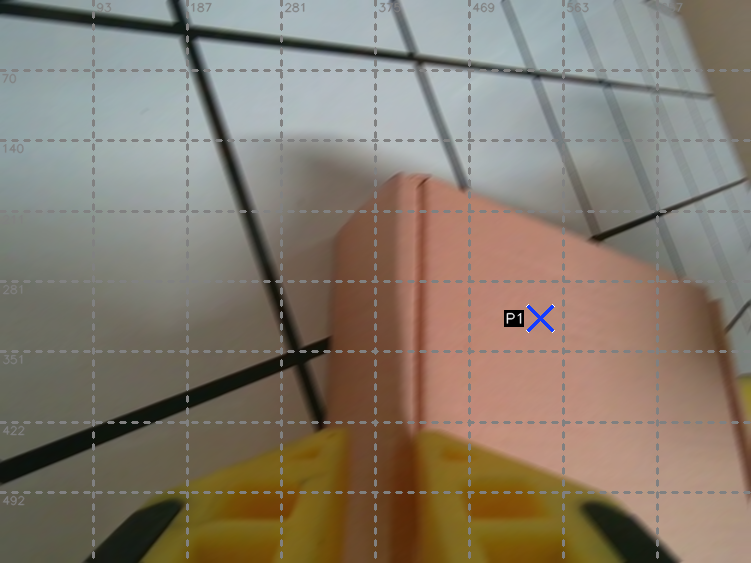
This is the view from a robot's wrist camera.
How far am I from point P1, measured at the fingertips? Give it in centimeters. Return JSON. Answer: {"estimate_cm": 6.0}
